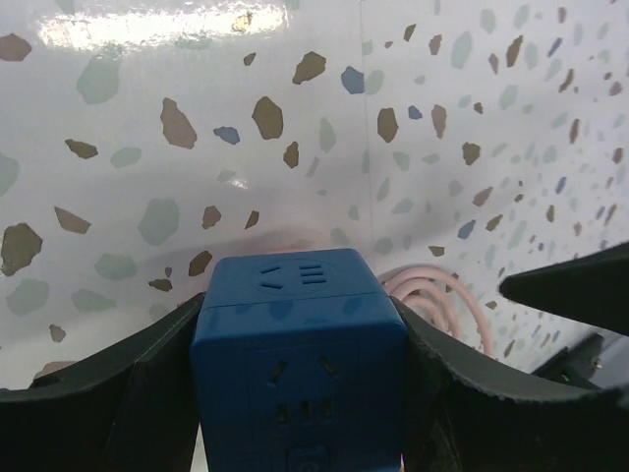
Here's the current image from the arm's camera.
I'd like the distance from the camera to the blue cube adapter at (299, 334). Approximately 9.8 centimetres.
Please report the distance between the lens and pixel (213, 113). Approximately 16.1 centimetres.
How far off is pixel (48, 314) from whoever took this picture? Approximately 15.2 centimetres.
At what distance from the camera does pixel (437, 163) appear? Approximately 24.2 centimetres.
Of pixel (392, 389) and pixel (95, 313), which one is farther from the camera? Pixel (95, 313).
